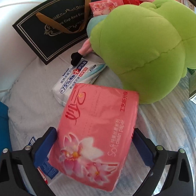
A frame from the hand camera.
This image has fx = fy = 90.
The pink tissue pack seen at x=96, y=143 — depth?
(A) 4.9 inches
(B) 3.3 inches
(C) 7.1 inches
B
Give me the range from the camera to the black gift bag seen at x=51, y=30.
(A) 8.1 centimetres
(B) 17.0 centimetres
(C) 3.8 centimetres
B
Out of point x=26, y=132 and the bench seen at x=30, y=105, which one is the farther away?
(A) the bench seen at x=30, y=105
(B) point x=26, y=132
A
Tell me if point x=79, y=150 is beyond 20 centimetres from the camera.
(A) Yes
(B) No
B
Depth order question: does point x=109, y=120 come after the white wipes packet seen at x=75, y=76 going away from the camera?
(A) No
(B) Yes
A
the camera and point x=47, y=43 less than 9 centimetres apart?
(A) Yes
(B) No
B
